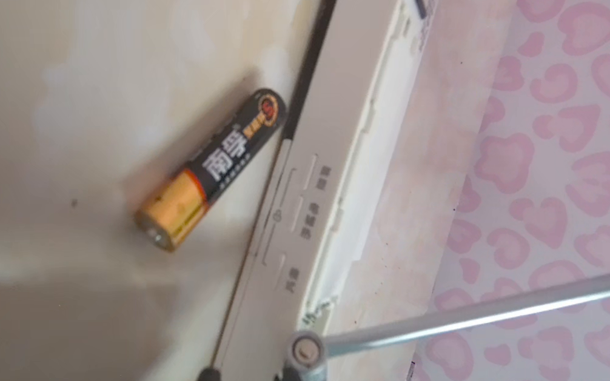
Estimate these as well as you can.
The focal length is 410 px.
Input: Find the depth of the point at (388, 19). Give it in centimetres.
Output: 10.8
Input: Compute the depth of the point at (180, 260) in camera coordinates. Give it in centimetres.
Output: 9.4
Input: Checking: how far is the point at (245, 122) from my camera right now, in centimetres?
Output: 9.0
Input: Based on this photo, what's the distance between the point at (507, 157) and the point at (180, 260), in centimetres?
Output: 70.1
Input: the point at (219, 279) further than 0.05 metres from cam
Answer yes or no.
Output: Yes
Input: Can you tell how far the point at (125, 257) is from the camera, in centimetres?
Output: 7.8
